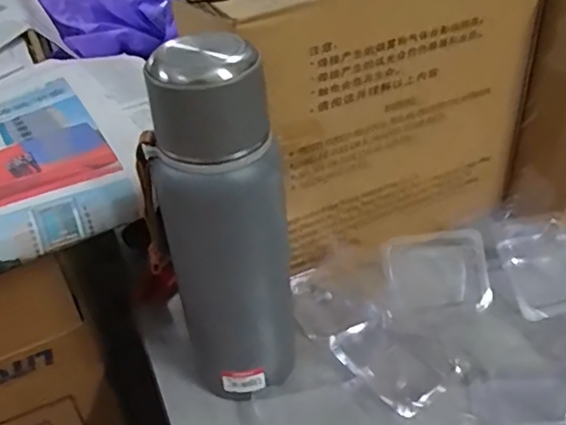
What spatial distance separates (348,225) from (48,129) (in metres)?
0.276

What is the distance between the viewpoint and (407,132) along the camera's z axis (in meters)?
0.510

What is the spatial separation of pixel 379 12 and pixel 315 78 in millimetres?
65

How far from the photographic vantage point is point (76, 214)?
1.332 feet

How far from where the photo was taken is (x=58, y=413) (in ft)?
1.967

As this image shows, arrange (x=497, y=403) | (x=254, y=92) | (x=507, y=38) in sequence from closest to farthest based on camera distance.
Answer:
(x=254, y=92)
(x=497, y=403)
(x=507, y=38)

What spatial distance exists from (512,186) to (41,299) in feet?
1.527

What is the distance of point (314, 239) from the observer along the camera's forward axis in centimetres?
53.1

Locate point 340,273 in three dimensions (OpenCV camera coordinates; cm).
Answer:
(5.1, 5.4, 52.3)

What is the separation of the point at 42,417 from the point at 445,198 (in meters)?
0.458

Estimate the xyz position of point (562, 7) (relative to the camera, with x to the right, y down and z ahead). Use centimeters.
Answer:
(23.2, -17.0, 49.1)

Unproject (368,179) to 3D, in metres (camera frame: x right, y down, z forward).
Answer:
(0.075, -0.029, 0.521)

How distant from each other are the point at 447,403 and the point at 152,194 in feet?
0.889

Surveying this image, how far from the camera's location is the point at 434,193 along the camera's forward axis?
0.568 metres

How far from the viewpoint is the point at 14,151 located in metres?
0.462

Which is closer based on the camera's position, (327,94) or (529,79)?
(327,94)

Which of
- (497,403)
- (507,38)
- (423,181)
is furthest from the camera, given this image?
(423,181)

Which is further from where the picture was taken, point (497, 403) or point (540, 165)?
point (540, 165)

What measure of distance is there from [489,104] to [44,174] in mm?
383

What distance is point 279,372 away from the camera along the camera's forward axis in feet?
1.540

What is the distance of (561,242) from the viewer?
55.1 centimetres

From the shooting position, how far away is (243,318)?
1.429 ft

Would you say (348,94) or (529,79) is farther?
(529,79)
